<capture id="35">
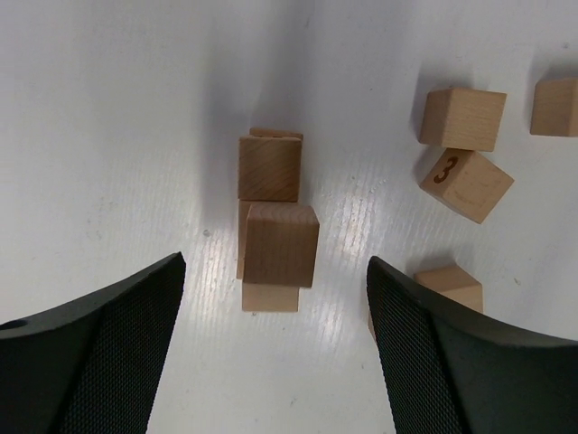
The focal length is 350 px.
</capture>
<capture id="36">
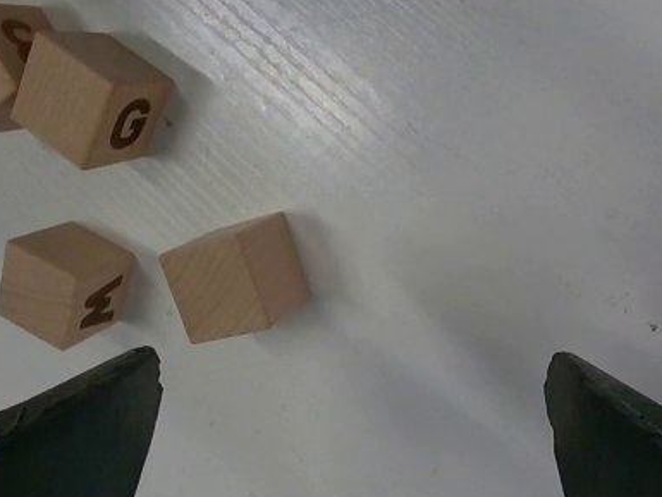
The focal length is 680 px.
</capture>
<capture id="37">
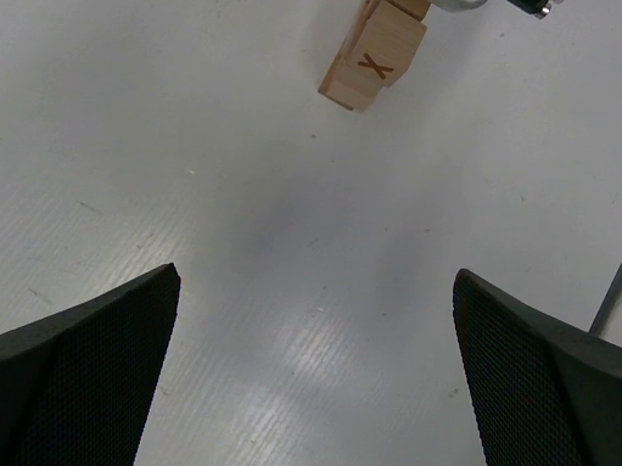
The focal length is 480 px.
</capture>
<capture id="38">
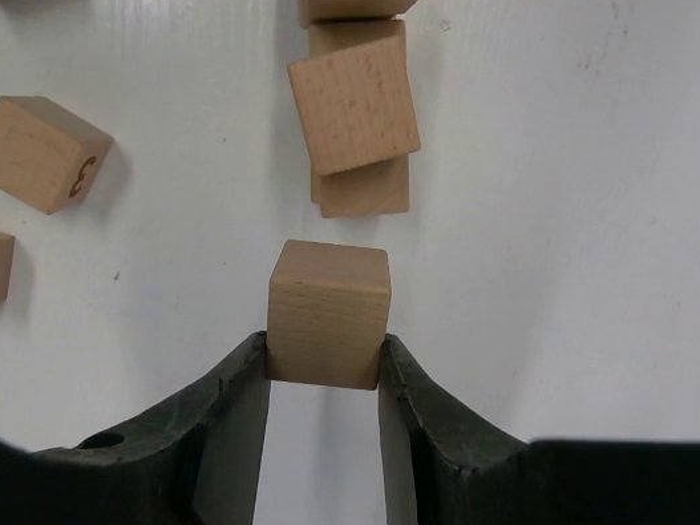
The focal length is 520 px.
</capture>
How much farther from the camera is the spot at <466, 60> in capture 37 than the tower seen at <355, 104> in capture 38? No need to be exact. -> 24 centimeters
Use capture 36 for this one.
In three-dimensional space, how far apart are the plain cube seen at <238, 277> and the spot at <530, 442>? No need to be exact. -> Approx. 10 centimeters
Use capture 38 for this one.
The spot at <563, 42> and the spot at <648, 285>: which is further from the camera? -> The spot at <648, 285>
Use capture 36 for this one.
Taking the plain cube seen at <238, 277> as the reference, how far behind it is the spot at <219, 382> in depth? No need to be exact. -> Approx. 5 centimeters
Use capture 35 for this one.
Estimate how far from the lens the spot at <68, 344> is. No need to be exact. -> Approx. 7 centimeters
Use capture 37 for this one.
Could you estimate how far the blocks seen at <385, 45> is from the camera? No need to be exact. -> Approx. 25 centimeters
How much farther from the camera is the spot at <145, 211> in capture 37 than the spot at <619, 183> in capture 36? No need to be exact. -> 15 centimeters
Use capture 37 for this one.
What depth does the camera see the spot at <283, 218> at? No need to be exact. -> Approx. 34 centimeters
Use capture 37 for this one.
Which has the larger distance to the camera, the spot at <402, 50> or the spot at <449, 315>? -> The spot at <449, 315>
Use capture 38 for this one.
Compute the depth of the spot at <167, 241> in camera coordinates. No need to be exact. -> Approx. 22 centimeters
